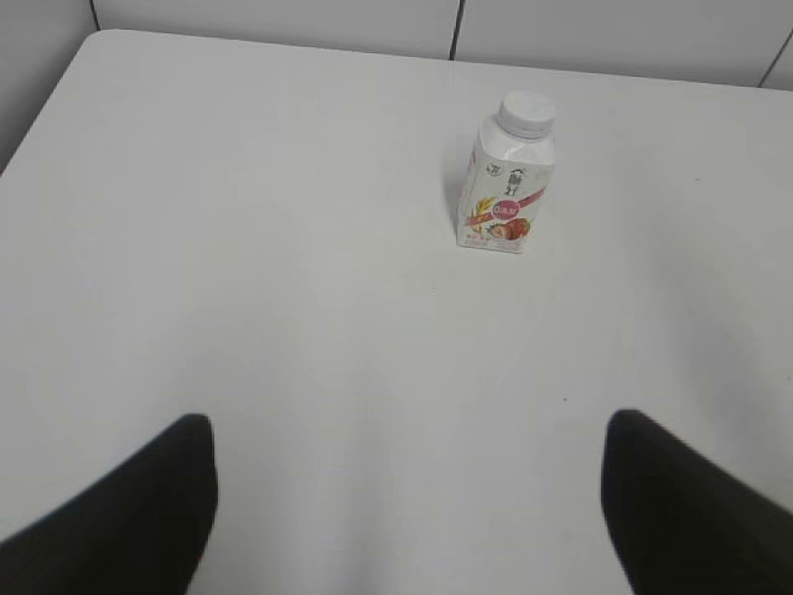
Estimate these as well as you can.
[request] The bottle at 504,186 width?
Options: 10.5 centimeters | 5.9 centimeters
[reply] 5.9 centimeters
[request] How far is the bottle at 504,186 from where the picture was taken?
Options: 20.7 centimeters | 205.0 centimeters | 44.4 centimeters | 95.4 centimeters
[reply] 44.4 centimeters
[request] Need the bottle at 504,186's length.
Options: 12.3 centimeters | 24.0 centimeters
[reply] 12.3 centimeters
